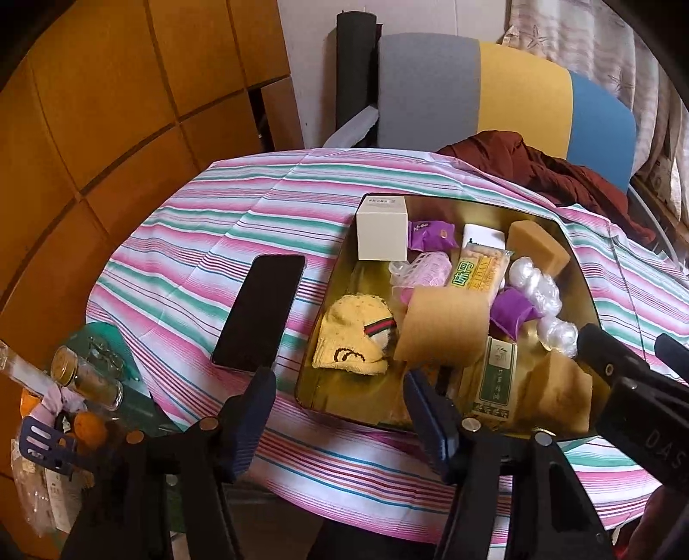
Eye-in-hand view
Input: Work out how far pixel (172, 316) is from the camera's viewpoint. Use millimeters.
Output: 294 millimeters.
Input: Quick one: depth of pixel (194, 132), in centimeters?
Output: About 62.9 centimeters from the camera.
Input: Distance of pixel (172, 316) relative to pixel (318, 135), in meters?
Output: The distance is about 1.336 meters.
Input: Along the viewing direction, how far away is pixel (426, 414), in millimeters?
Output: I'd estimate 81 millimeters.
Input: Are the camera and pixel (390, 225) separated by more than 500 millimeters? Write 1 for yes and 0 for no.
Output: 0
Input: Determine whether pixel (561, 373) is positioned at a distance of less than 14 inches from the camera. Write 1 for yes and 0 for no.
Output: 1
